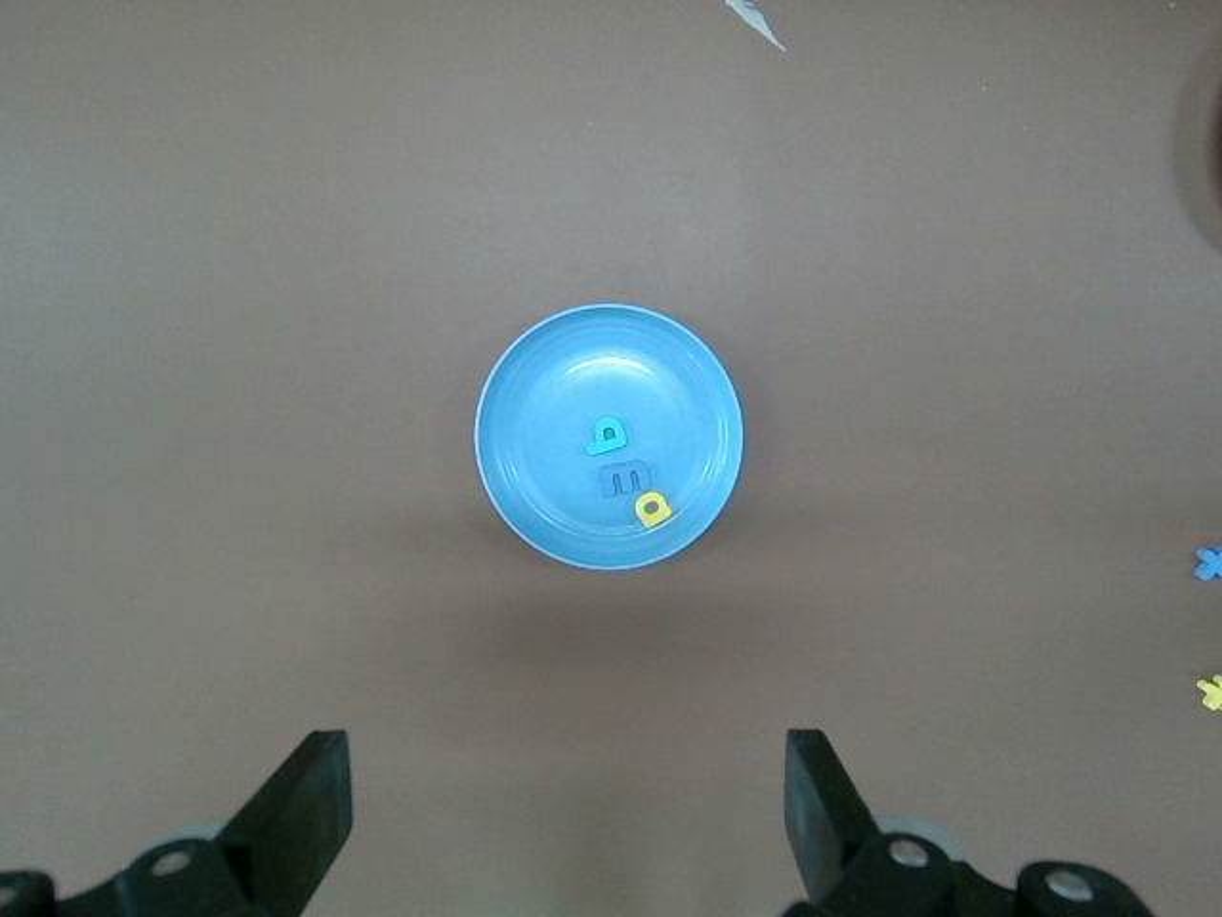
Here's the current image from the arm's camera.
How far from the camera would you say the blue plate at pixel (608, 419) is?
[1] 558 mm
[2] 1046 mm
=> 1
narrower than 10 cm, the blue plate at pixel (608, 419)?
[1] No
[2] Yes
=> 1
